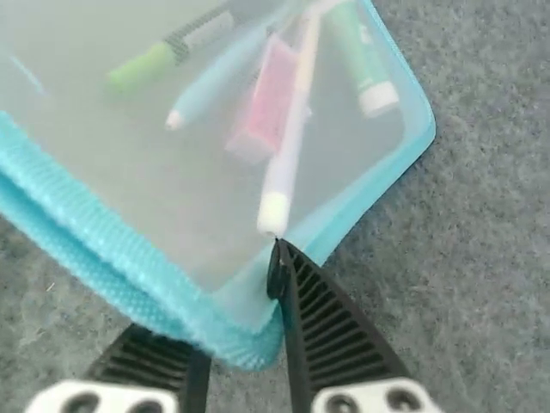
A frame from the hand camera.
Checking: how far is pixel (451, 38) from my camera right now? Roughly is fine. 25 centimetres.
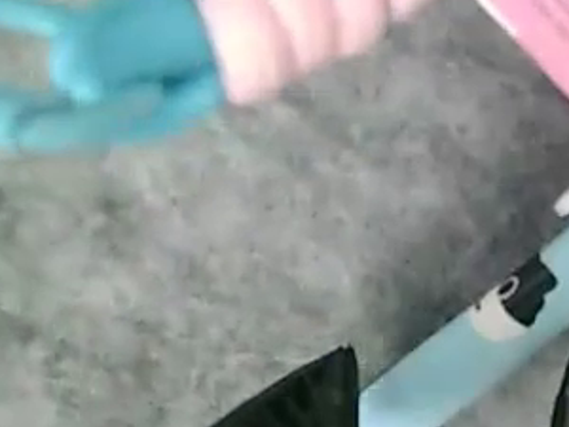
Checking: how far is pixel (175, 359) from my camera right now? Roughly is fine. 14 centimetres.
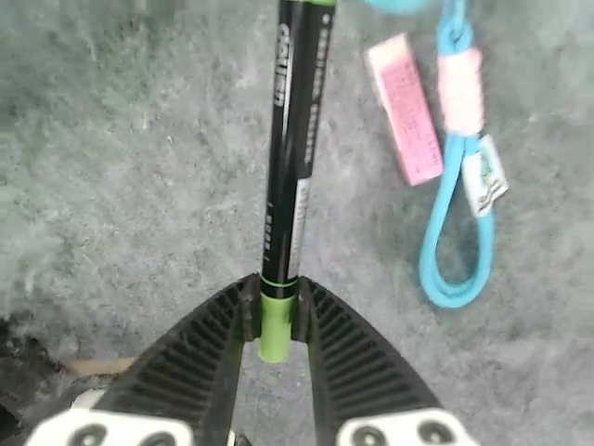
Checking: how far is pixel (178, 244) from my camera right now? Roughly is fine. 20 centimetres.
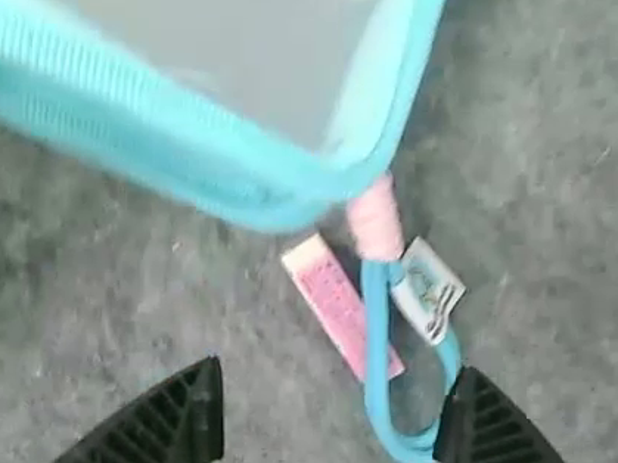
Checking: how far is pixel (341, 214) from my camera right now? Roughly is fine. 24 centimetres.
